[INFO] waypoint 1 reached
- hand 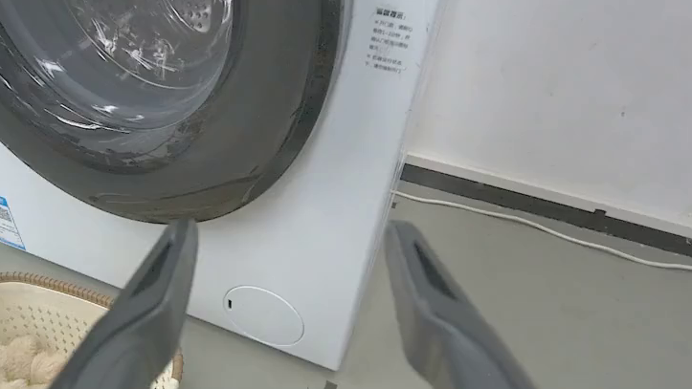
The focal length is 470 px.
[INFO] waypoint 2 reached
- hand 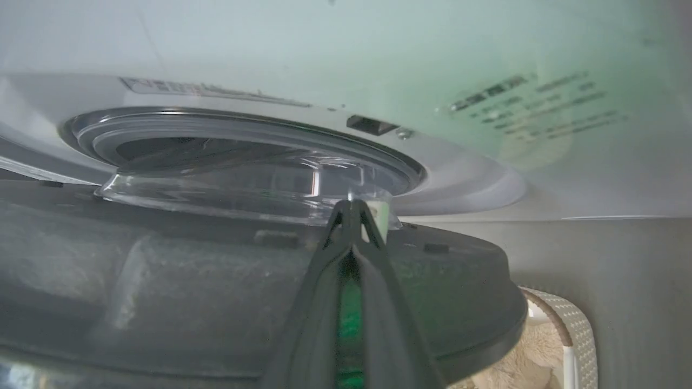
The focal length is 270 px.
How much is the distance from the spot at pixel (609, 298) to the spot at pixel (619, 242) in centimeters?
8.7 centimeters
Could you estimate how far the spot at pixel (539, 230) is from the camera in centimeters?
46.1 centimeters
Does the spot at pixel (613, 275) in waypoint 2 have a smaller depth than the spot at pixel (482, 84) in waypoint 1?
yes
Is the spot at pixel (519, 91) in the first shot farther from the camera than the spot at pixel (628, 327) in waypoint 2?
yes
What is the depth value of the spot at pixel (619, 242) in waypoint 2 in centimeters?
37.8 centimeters
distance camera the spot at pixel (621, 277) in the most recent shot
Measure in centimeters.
37.1 centimeters
